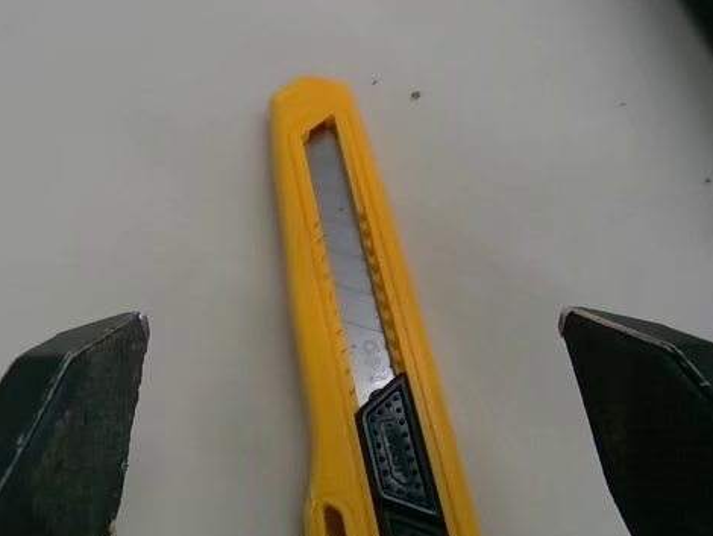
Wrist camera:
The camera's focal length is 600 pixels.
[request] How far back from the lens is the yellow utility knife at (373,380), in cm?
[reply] Maybe 13.8 centimeters.
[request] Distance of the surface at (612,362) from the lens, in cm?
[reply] I'd estimate 8.6 centimeters.
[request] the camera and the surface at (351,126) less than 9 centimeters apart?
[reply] no
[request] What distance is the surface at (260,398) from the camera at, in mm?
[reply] It's roughly 140 millimeters from the lens.
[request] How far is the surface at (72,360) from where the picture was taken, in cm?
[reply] 7.0 centimeters, roughly.
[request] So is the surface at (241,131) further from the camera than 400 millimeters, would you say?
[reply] no
